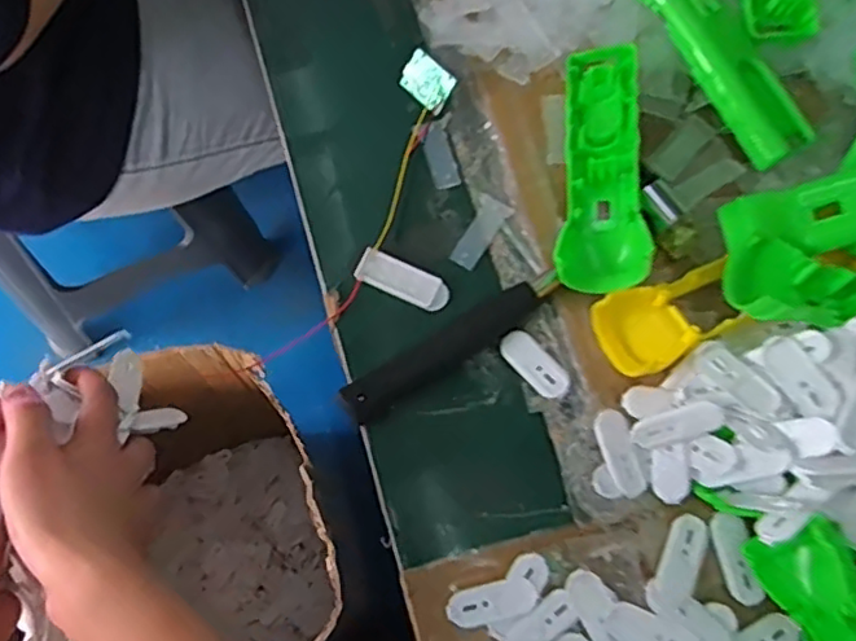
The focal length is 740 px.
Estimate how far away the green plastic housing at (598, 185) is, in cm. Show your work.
Edges: (604, 47), (604, 295)
Actual size ~ 15.0 cm
Apparent size = 295 - 47 = 248 px
Depth = focal length * actual size / apparent size = 740 * 15.0 / 248 = 44.8 cm
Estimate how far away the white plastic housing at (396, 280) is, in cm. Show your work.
Edges: (359, 261), (449, 301)
Actual size ~ 6.1 cm
Apparent size = sqrt((449 - 359)**2 + (301 - 261)**2) = 98 px
Depth = focal length * actual size / apparent size = 740 * 6.1 / 98 = 46.1 cm
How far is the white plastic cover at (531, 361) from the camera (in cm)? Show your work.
Edges: (506, 336), (565, 397)
Actual size ~ 5.0 cm
Apparent size = sqrt((565 - 506)**2 + (397 - 336)**2) = 85 px
Depth = focal length * actual size / apparent size = 740 * 5.0 / 85 = 43.5 cm
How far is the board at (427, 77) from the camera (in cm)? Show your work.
Edges: (406, 62), (448, 101)
Actual size ~ 3.7 cm
Apparent size = sqrt((448 - 406)**2 + (101 - 62)**2) = 57 px
Depth = focal length * actual size / apparent size = 740 * 3.7 / 57 = 48.0 cm
